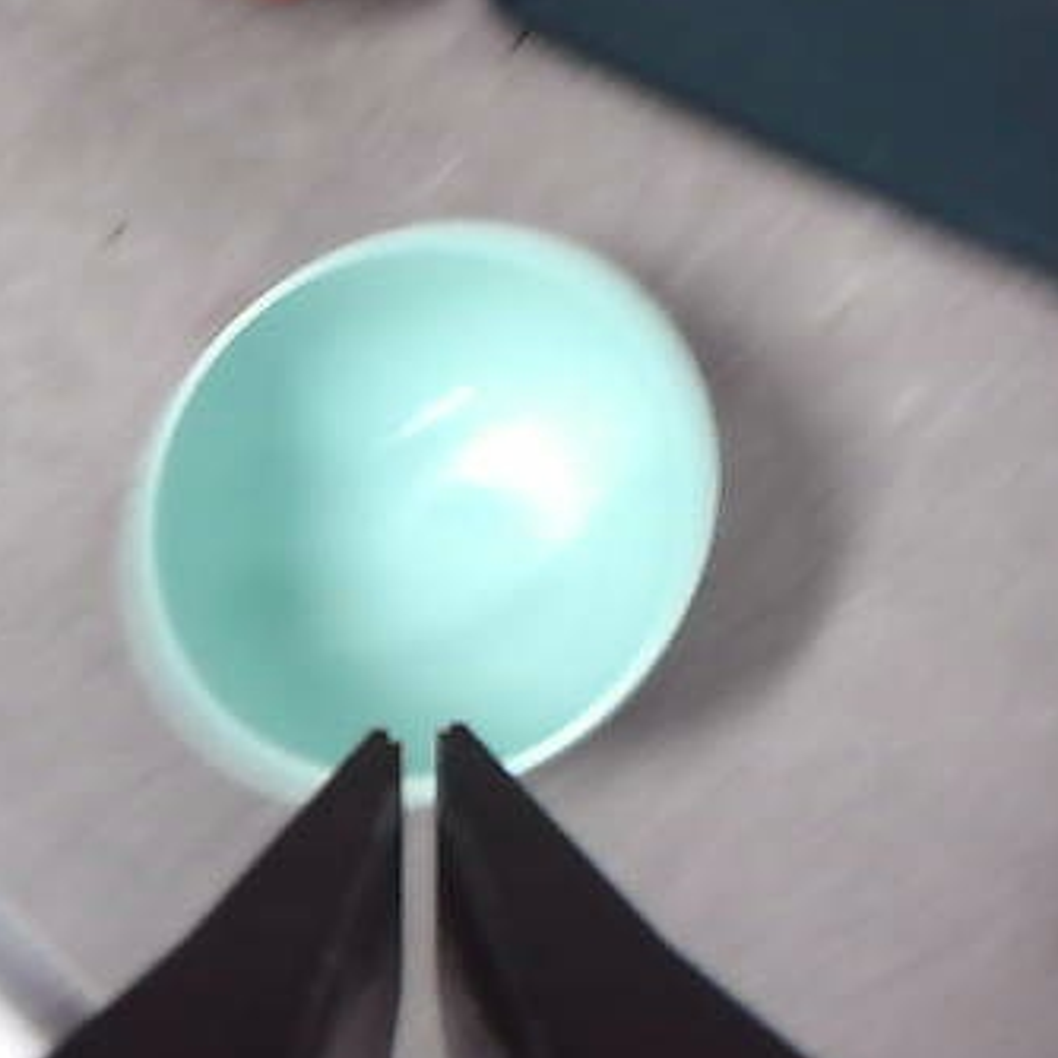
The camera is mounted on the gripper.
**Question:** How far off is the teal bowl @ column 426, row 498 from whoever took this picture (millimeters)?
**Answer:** 346 millimeters

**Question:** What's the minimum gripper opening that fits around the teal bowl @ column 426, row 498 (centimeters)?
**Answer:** 12.4 centimeters

